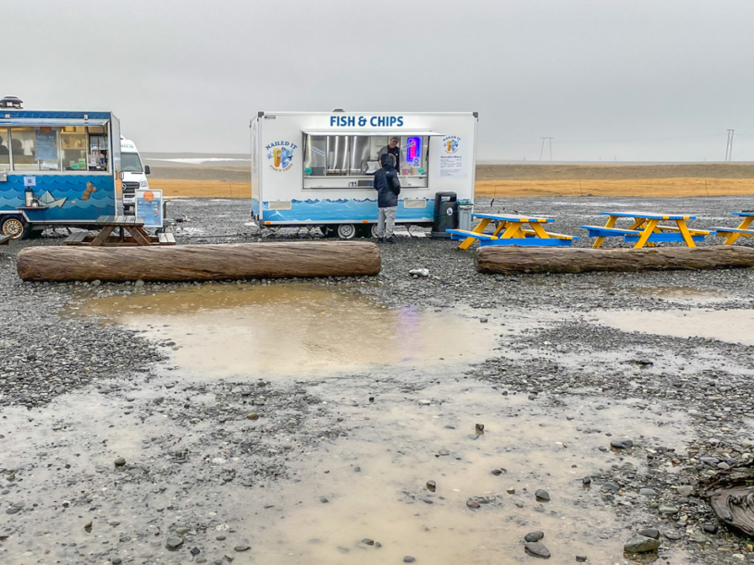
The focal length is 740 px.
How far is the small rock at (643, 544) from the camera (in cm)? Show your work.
Opposite edges: (624, 545), (660, 543)
Actual size ≈ 16.8 cm
Size in pixels = √((660 − 624)² + (545 − 543)²) = 36 px
Distance = focal length × actual size / size in pixels = 740 × 16.8 / 36 = 345.3 cm
